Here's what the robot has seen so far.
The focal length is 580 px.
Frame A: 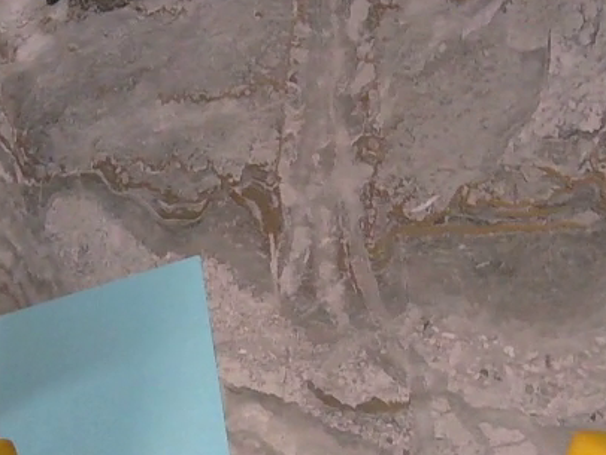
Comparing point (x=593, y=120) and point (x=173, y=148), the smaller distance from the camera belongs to point (x=593, y=120).
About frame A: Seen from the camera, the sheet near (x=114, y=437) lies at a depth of 276 millimetres.
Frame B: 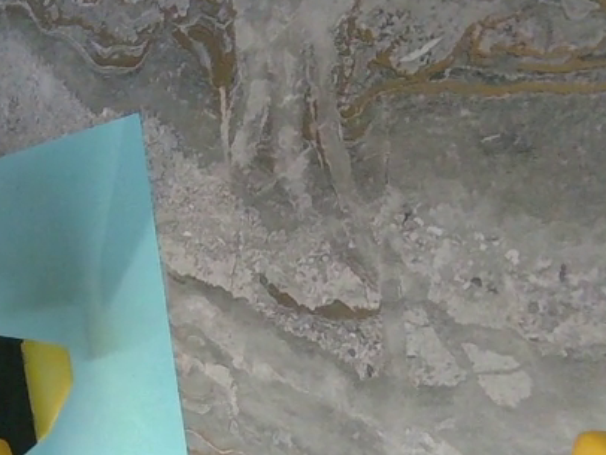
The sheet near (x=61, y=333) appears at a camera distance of 244 millimetres.
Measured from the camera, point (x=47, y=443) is 264 millimetres away.
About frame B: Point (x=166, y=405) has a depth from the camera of 207 millimetres.
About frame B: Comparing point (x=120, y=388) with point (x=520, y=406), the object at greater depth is point (x=120, y=388).
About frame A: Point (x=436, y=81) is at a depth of 186 millimetres.
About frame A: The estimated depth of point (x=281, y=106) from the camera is 223 millimetres.
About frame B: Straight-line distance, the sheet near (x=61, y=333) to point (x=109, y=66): 115 millimetres.
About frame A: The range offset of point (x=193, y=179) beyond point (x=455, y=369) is 72 millimetres.
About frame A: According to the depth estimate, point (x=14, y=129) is 342 millimetres from the camera.
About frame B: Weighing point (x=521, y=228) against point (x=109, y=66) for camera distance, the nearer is point (x=521, y=228).
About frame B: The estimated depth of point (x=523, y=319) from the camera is 128 millimetres.
